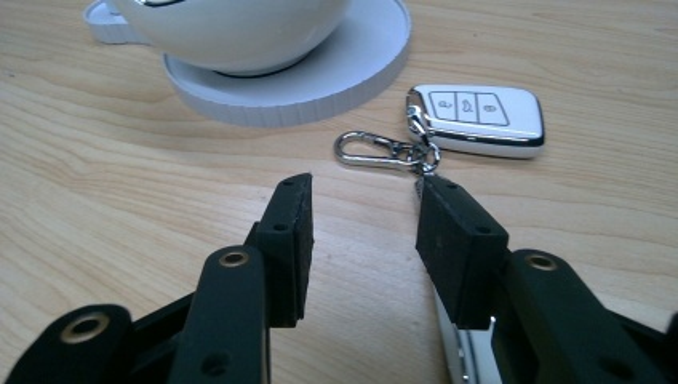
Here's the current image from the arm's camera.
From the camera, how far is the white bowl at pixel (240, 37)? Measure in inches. 6.3 in
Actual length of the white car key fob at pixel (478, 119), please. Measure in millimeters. 63 mm
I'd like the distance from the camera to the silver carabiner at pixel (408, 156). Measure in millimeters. 173 mm
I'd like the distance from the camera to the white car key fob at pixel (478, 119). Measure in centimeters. 17.0 cm
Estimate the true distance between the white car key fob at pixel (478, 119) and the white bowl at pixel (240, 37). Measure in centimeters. 12.0 cm
